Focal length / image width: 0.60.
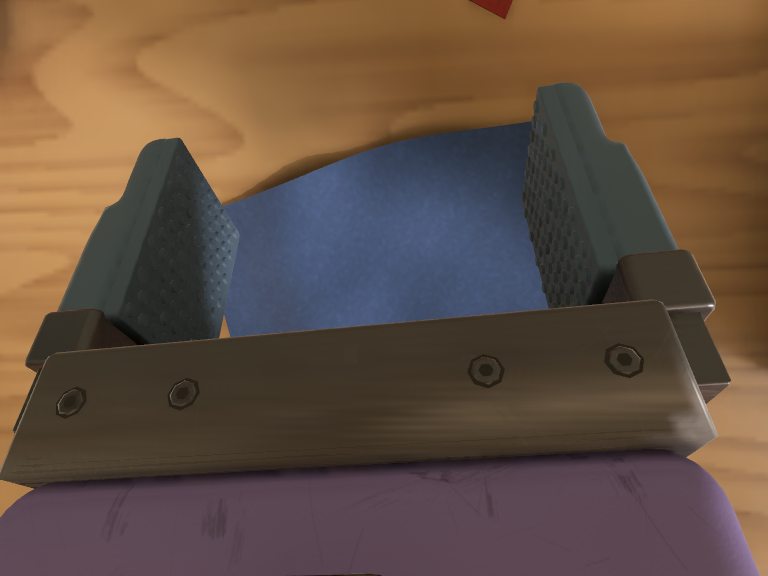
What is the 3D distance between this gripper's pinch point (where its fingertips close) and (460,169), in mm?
73

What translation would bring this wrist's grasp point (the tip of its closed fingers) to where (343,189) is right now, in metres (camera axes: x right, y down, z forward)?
(-0.012, -0.010, 0.069)

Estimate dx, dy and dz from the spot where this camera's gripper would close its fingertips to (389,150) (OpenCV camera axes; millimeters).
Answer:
(7, -24, 63)

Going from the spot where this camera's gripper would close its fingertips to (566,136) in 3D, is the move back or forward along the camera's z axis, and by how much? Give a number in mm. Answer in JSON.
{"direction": "back", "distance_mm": 31}

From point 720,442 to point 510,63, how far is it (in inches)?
7.38

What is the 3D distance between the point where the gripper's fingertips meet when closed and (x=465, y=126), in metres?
0.080

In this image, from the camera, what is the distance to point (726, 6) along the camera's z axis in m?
0.171

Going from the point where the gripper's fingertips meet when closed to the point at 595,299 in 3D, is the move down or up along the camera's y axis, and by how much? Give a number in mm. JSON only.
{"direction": "down", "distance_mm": 34}

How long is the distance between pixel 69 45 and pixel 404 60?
141 millimetres

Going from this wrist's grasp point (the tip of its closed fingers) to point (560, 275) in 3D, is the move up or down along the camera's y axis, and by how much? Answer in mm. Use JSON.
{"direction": "down", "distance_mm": 29}

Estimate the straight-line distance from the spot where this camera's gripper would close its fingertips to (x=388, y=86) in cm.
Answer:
7.9

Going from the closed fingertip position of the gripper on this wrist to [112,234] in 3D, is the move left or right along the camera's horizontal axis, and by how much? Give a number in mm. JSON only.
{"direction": "left", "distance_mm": 52}

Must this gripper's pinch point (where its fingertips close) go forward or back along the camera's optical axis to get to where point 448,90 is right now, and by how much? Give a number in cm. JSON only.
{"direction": "forward", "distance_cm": 5.9}

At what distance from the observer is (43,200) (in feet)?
0.703

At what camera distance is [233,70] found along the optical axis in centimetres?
19.3

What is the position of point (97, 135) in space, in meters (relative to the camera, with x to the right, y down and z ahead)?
(-0.125, -0.066, 0.205)

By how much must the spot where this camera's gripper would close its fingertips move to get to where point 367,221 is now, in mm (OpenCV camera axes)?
(-2, 3, 73)

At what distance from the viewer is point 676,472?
54mm

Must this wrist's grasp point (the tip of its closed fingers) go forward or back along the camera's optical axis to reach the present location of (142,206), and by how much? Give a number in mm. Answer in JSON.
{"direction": "back", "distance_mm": 24}

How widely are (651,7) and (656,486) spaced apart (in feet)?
0.613
